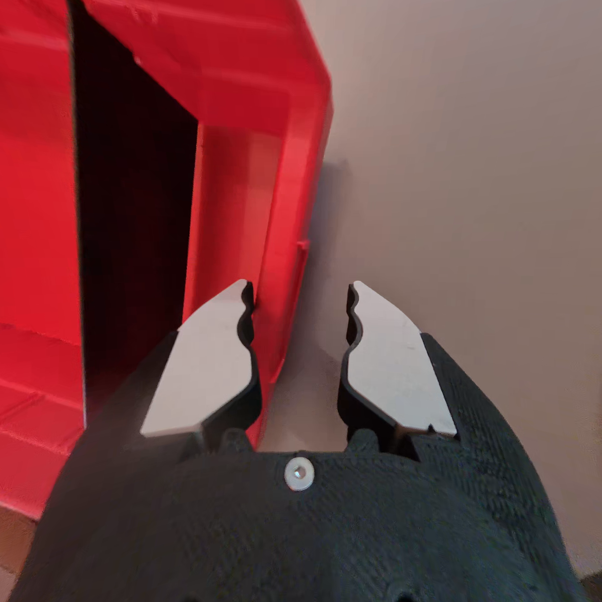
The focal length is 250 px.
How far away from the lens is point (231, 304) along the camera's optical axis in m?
0.106

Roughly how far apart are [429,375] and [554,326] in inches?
5.57

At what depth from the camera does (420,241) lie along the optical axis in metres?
0.155

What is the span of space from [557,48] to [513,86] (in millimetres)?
21

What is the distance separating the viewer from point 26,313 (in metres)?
0.214

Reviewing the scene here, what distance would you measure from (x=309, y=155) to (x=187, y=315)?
0.137 metres

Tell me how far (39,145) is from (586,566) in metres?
0.506

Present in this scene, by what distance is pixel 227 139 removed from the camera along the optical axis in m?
0.149

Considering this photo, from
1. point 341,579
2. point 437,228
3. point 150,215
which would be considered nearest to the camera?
point 341,579

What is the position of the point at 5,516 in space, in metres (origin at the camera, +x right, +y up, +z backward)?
(-0.289, -0.212, -0.248)

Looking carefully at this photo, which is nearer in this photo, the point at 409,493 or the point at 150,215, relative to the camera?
the point at 409,493

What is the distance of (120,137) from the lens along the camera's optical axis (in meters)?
0.102

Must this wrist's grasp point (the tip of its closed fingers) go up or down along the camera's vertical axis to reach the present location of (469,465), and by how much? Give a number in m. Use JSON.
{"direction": "down", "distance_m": 0.045}

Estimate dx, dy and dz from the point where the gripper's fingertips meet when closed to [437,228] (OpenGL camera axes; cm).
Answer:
(8.2, 3.5, -0.7)

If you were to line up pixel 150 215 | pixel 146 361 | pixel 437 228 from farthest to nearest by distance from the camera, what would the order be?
1. pixel 437 228
2. pixel 150 215
3. pixel 146 361

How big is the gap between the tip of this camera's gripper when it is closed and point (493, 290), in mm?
119

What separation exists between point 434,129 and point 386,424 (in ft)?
0.509

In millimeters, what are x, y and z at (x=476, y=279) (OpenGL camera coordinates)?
(108, 13, -155)

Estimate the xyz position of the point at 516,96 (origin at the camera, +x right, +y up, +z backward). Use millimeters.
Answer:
(110, 105, -129)

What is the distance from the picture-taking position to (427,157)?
0.143 meters

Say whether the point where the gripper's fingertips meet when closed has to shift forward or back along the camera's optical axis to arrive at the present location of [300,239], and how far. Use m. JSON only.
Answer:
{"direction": "back", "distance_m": 0.026}

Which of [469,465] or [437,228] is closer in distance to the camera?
[469,465]

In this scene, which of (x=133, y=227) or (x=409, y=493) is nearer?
(x=409, y=493)

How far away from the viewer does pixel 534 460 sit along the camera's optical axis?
0.180 metres

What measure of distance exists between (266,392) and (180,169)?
0.133 metres

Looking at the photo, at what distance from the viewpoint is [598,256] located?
141 mm

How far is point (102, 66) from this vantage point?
0.293 feet
